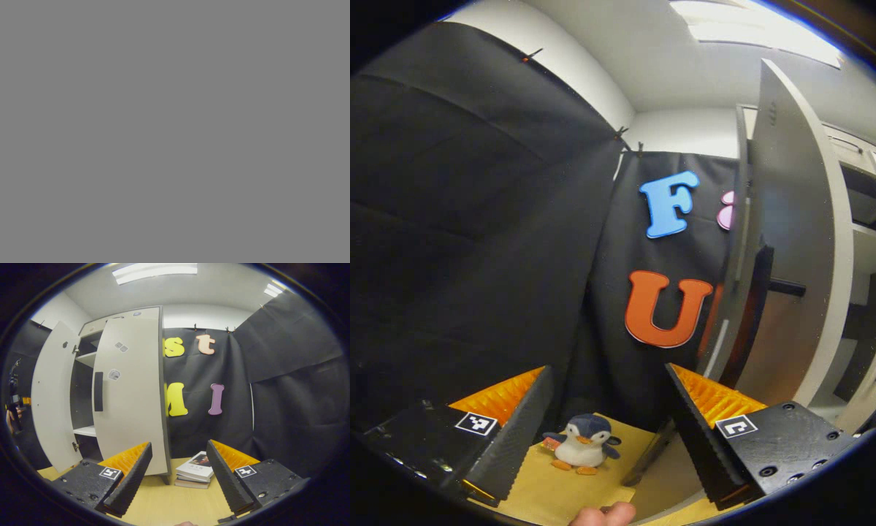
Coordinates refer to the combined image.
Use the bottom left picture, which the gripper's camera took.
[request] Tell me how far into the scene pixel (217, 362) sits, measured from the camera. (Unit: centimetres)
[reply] It's about 94.9 cm away.
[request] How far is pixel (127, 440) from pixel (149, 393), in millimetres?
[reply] I get 222 mm.
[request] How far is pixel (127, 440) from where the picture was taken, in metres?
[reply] About 0.384 m from the camera.
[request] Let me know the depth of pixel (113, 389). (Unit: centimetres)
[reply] Pixel (113, 389) sits about 38.8 cm away.
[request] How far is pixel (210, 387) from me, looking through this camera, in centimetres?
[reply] Pixel (210, 387) sits about 91.7 cm away.
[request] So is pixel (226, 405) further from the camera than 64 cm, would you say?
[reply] yes
